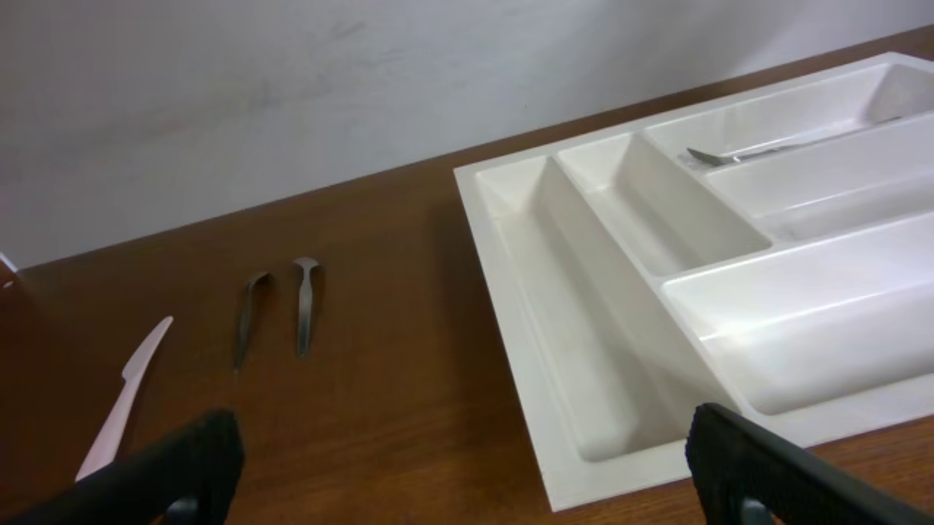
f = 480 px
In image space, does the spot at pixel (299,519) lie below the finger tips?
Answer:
Yes.
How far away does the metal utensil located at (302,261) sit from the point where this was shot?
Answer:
47.5 centimeters, roughly.
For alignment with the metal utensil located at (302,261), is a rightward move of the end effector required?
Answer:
no
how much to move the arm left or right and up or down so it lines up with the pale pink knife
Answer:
Adjust 25.8 centimeters to the left and 19.3 centimeters down.
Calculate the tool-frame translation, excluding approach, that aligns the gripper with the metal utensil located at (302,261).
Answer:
To line the gripper up with the metal utensil located at (302,261) in its own frame, it should move 16.7 centimeters to the left and 13.5 centimeters down.
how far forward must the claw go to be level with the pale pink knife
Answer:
Something like 16.6 centimeters.
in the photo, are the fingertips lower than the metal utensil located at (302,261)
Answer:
Yes.
